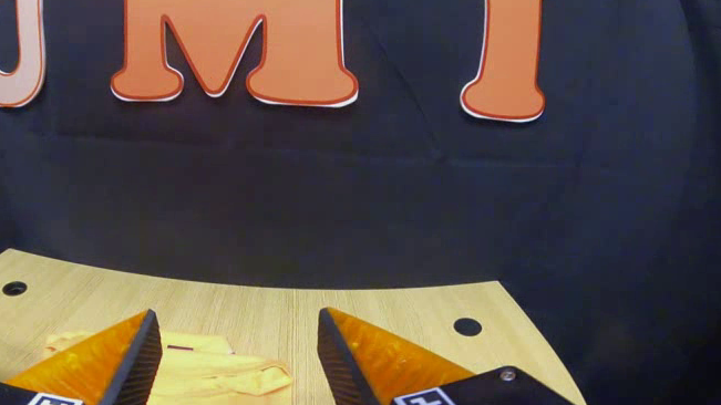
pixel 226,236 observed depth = 54.9 cm.
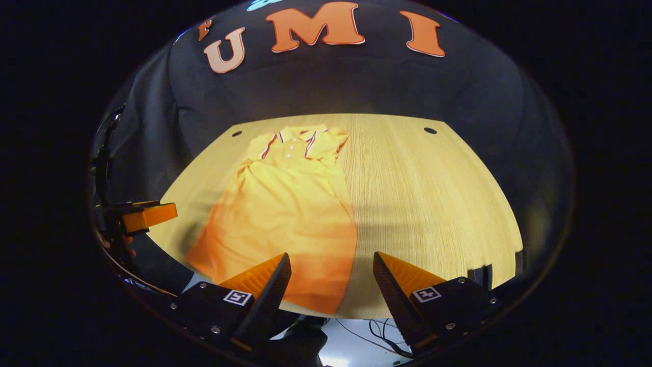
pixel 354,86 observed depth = 52.4 cm.
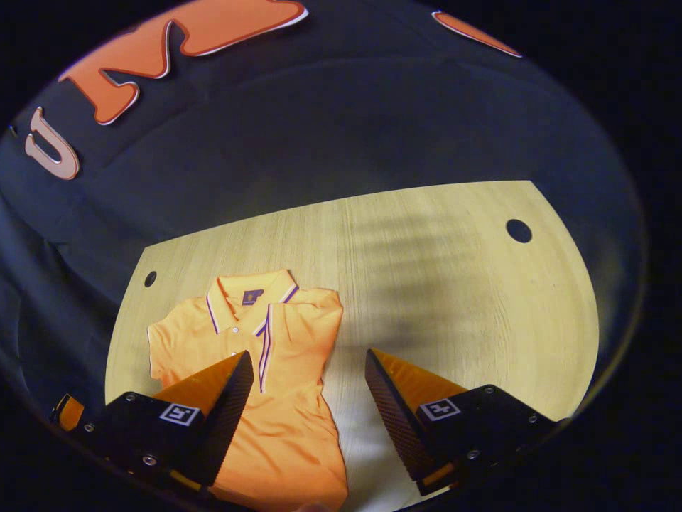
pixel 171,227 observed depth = 46.5 cm.
